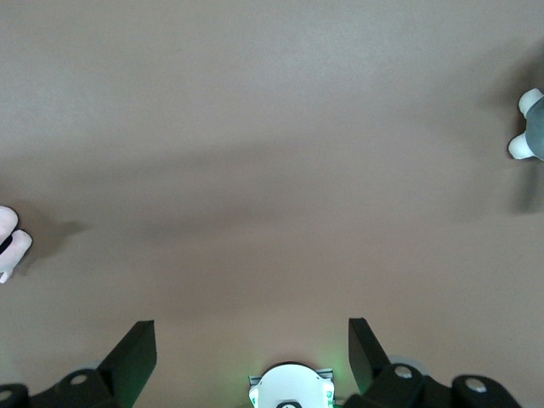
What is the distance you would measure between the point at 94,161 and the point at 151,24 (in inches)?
9.93

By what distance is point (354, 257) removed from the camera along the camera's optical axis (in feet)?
2.05

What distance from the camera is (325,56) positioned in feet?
1.70

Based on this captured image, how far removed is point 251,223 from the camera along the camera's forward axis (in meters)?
0.61

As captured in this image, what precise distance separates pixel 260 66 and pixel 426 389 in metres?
0.51

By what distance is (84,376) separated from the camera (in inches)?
4.10

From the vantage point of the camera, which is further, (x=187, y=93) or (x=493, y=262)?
(x=493, y=262)

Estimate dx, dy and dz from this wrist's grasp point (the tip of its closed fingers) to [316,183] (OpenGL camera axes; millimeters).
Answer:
(86, 99, -419)

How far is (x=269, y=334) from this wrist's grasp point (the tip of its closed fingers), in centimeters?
56.4

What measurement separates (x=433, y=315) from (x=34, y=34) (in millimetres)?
873

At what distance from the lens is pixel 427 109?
0.54 metres

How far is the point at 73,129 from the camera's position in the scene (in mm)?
564

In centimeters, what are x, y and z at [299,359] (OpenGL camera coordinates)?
(5.5, -33.4, -70.7)

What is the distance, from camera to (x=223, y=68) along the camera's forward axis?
52.8 cm

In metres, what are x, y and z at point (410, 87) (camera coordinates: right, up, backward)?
(0.220, 0.190, -0.529)

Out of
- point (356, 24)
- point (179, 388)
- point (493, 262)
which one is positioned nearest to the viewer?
point (356, 24)

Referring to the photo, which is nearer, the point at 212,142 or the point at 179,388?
the point at 212,142

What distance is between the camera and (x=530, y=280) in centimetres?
63.2

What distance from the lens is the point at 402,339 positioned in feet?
2.24

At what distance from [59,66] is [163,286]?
0.43 metres

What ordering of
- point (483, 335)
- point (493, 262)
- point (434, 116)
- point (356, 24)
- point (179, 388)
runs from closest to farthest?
point (356, 24) → point (434, 116) → point (493, 262) → point (483, 335) → point (179, 388)

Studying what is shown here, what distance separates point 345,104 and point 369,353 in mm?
483

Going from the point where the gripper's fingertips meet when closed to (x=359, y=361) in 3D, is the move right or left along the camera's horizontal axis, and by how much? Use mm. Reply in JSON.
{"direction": "right", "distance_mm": 45}

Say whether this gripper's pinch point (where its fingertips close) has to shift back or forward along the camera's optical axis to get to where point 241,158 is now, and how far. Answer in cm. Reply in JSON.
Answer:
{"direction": "forward", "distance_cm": 40.9}

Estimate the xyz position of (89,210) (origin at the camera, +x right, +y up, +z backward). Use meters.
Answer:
(-0.344, -0.009, -0.609)

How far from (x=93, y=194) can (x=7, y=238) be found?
17.4 cm
